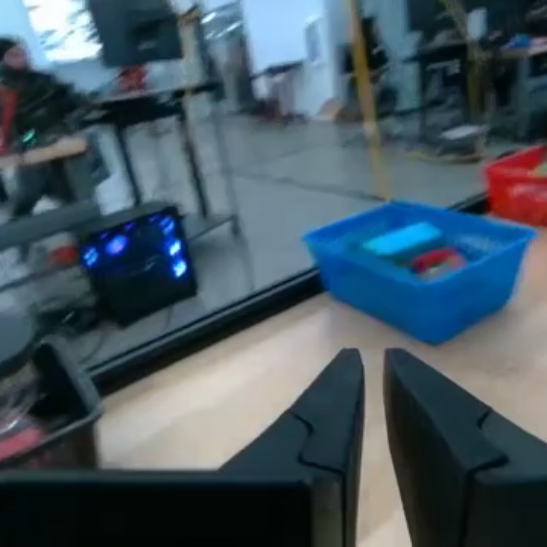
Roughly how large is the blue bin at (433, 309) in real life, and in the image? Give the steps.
Actual size ≈ 15.9 cm
Edge pixels: (311, 252), (512, 290)
Size in pixels = √((512 - 311)² + (290 - 252)²) = 205 px
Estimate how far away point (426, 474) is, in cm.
7.7
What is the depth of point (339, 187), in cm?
390.3
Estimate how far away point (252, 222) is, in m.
3.488
